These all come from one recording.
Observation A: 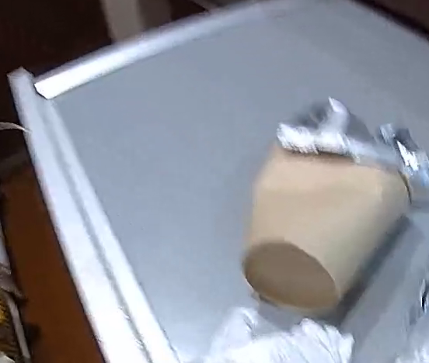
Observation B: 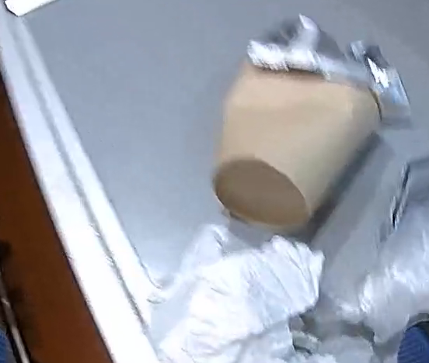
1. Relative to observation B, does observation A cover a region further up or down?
up
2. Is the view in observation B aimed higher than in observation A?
no
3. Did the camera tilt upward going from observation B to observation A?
yes
